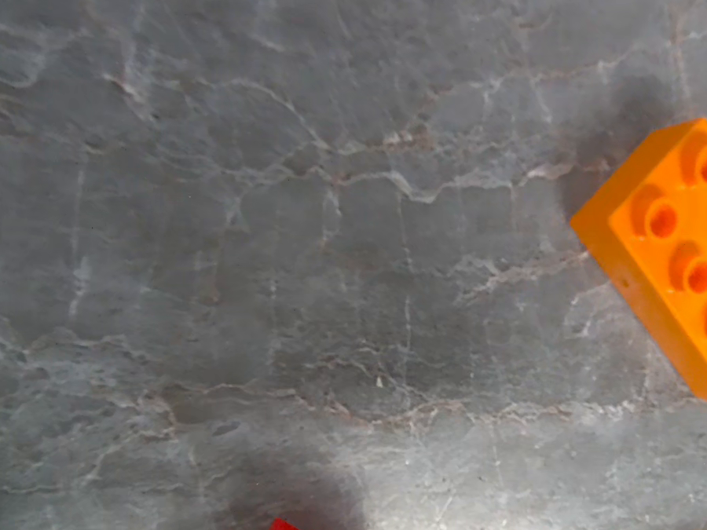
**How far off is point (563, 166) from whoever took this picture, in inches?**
Around 5.1in.

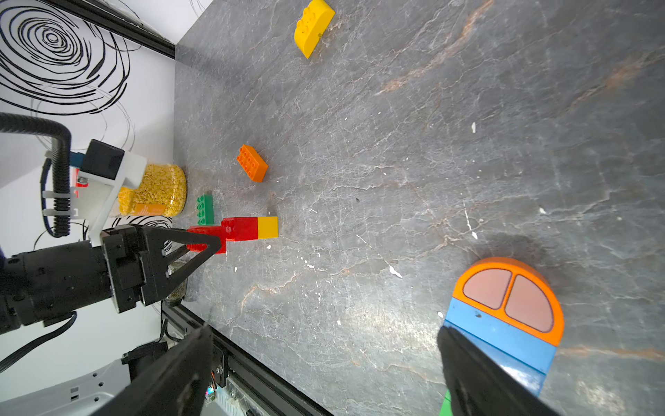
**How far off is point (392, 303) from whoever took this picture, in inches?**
Around 10.0in.

